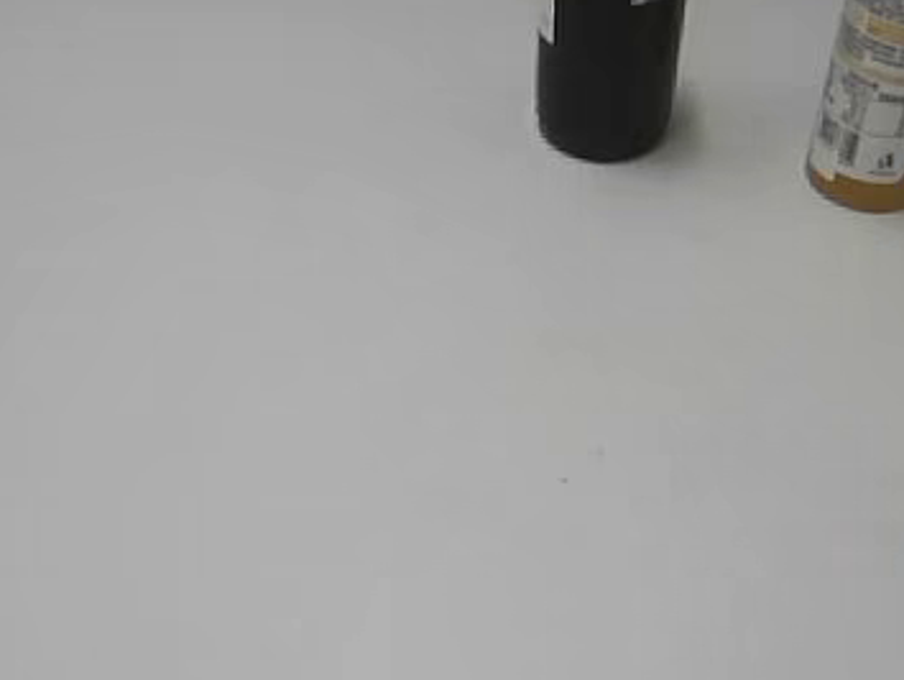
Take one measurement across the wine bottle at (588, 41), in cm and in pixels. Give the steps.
Physical size ≈ 5.9 cm
Opposite edges: (536, 39), (679, 45)
Size in the image = √((679 − 536)² + (45 − 39)²) = 143 px
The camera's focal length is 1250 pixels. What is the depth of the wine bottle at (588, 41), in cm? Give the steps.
Distance from the camera = focal length × physical size / size in the image = 1250 × 5.9 / 143 = 51.6 cm
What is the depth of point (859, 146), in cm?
51.0
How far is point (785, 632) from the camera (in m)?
0.40
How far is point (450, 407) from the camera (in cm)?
45.7
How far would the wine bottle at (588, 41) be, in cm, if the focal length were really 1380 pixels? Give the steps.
Distance from the camera = focal length × physical size / size in the image = 1380 × 5.9 / 143 = 56.9 cm
